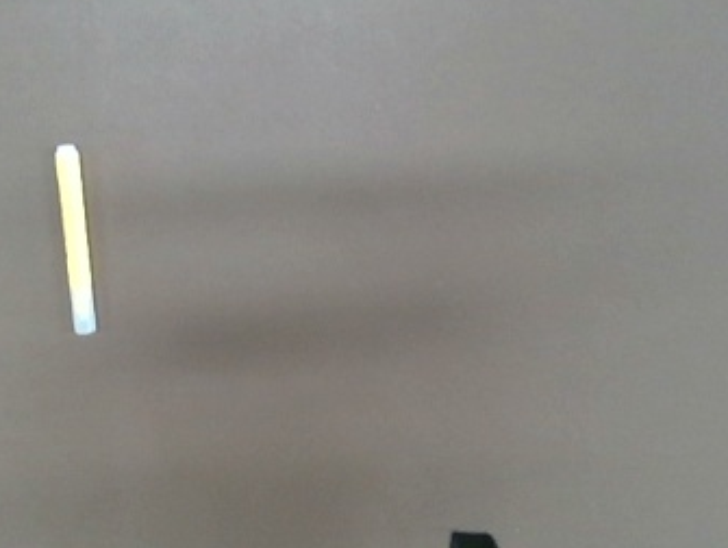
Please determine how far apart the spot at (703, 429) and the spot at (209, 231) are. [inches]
15.6 in
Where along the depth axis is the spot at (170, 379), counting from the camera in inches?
23.7 in
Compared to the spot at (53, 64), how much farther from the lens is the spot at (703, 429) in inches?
4.9 in
